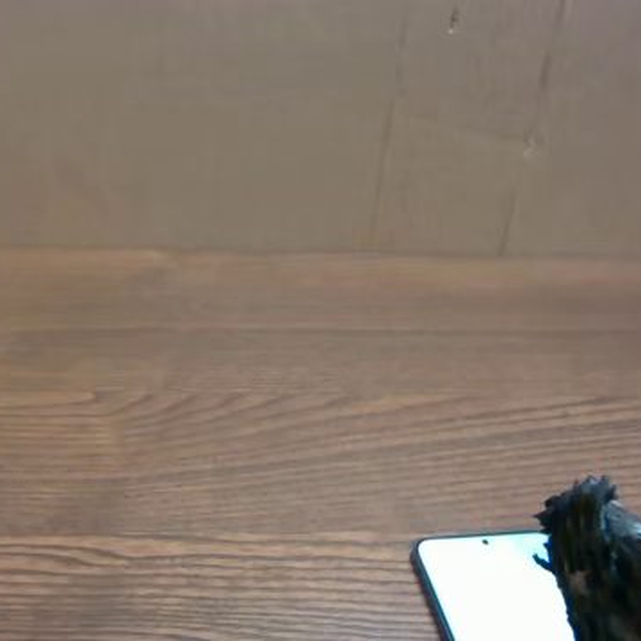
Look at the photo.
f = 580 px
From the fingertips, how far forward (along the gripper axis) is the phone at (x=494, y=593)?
I'd say 116 millimeters.
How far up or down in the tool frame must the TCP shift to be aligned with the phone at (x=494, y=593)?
The gripper should go 162 millimeters down.
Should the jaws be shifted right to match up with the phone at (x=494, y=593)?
yes
